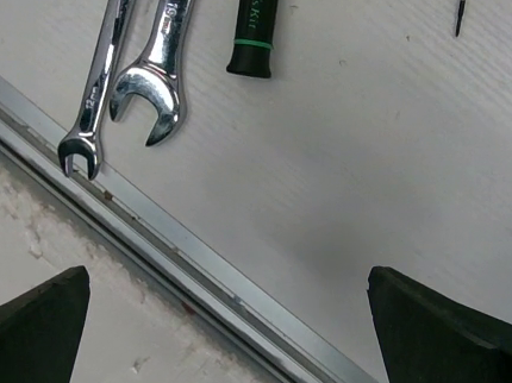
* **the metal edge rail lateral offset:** 5 centimeters right.
